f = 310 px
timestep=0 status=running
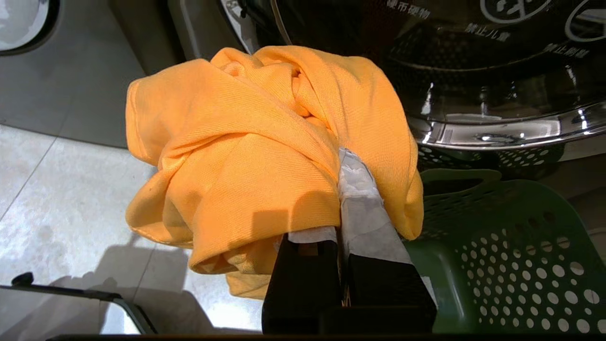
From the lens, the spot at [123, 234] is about 66.4 centimeters away.
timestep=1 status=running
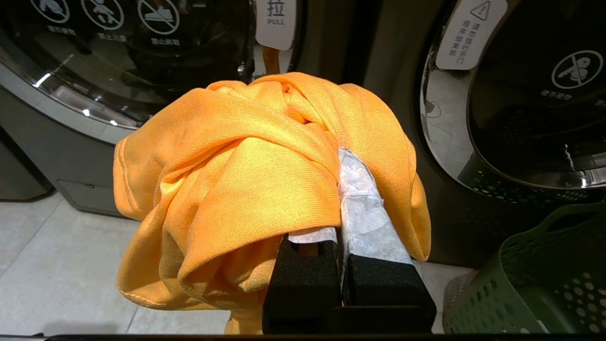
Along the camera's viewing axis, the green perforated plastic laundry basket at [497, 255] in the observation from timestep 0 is 58.9 centimeters out.
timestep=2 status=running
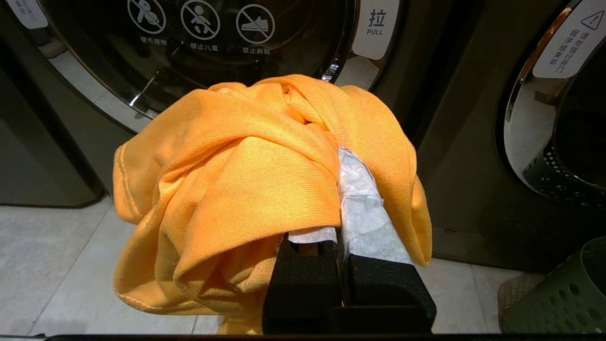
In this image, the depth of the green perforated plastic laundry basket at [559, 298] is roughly 51.8 centimeters.
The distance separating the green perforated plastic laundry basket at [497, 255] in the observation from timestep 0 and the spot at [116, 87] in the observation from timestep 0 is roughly 75.6 centimeters.
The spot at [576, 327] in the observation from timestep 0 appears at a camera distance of 44.8 centimeters.
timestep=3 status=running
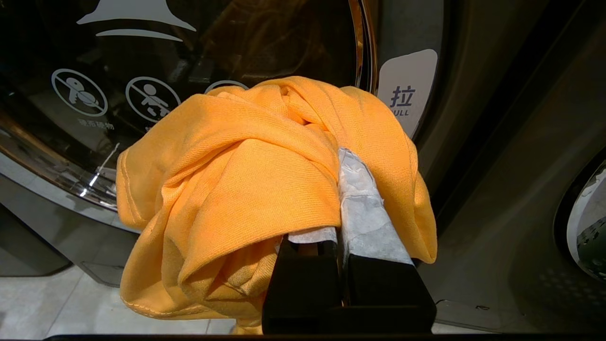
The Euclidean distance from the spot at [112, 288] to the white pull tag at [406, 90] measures 77.8 centimeters.
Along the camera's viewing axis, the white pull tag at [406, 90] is 27.4 centimeters out.
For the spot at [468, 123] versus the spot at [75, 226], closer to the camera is the spot at [468, 123].
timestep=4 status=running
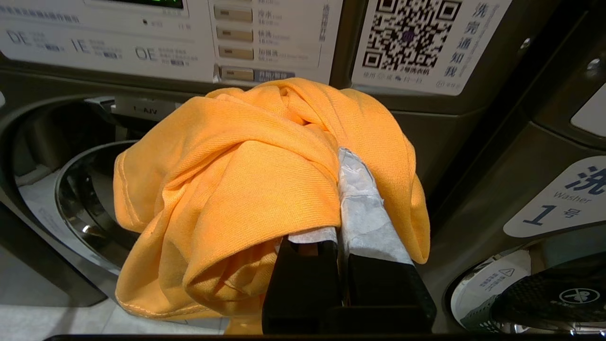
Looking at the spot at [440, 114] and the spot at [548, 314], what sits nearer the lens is the spot at [440, 114].
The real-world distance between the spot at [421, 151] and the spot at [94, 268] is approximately 68.3 centimeters.
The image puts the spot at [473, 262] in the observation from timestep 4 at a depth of 46.2 centimeters.
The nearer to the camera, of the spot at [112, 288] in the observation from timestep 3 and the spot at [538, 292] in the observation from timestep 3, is the spot at [538, 292] in the observation from timestep 3.
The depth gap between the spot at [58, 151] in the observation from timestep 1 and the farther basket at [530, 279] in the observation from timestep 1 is 11.8 centimeters.
